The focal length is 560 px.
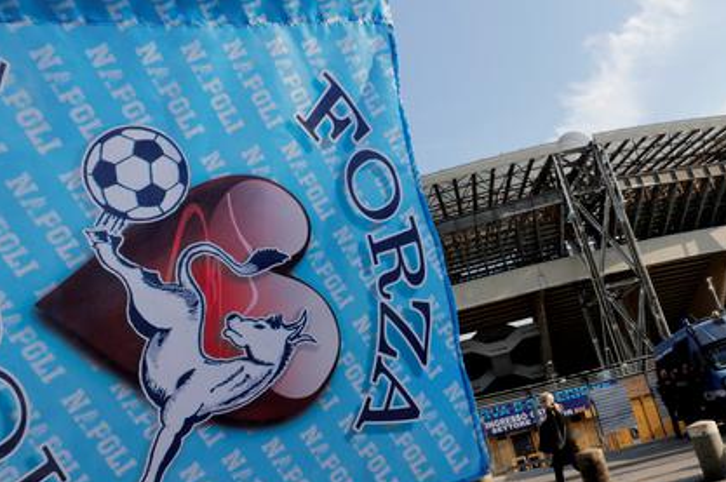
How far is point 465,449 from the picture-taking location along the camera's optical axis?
5.57ft

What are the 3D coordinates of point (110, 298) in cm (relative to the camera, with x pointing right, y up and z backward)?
(-67, -16, -160)

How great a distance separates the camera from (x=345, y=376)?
1688 millimetres

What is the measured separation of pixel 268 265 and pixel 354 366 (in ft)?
1.30

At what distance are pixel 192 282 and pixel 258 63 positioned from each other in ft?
2.45

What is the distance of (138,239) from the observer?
1.64 metres

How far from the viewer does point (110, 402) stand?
152 cm

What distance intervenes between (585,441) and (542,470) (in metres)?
3.01

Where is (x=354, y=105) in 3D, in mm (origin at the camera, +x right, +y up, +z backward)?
(-21, 452, -1955)

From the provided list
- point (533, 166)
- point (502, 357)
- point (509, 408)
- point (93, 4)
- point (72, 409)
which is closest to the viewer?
point (72, 409)

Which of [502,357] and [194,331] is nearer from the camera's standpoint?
[194,331]

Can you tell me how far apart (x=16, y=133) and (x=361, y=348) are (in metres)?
1.11

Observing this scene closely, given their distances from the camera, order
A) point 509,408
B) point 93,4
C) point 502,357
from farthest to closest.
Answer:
1. point 502,357
2. point 509,408
3. point 93,4

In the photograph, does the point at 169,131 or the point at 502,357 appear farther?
the point at 502,357

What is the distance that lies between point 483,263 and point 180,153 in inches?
1335

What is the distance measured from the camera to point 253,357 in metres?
1.62

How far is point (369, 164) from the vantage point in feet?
6.21

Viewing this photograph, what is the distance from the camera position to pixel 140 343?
1.56m

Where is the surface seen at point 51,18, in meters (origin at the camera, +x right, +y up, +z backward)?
(-0.87, 0.62, -1.77)

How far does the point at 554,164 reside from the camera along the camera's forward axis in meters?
26.0

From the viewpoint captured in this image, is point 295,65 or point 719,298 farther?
point 719,298

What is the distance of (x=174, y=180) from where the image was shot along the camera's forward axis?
1.72m

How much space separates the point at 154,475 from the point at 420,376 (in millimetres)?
787
